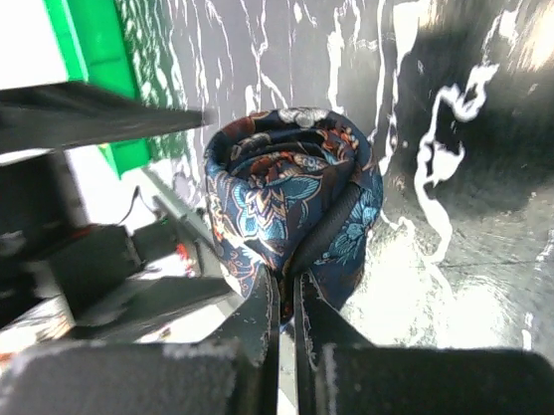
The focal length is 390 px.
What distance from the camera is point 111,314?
0.674 feet

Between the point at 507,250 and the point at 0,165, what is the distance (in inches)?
9.20

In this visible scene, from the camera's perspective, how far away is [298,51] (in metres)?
0.24

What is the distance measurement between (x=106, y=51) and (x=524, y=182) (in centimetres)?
55.8

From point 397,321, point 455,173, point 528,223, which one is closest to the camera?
point 528,223

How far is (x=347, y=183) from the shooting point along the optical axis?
134mm

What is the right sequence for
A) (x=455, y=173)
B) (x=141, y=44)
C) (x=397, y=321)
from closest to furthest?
(x=455, y=173) < (x=397, y=321) < (x=141, y=44)

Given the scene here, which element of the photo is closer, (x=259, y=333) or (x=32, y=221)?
(x=259, y=333)

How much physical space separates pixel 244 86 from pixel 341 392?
301 mm

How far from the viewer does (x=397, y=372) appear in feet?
0.10

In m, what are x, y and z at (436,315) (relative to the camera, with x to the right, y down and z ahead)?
(0.089, 0.060, 0.210)

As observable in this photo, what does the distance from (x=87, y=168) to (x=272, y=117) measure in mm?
788

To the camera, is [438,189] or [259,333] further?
[438,189]

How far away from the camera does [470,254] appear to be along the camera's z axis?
0.18 metres

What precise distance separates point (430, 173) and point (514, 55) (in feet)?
0.20

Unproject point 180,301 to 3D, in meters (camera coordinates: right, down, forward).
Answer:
(-0.052, 0.050, 0.209)

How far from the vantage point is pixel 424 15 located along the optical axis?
6.35 inches

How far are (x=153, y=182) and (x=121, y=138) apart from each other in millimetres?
540

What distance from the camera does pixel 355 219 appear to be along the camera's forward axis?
132mm

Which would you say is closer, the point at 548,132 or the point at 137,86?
the point at 548,132

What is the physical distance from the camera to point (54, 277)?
201 millimetres

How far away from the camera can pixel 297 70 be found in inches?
9.69

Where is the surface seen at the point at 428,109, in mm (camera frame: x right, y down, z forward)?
(68, -44, 174)
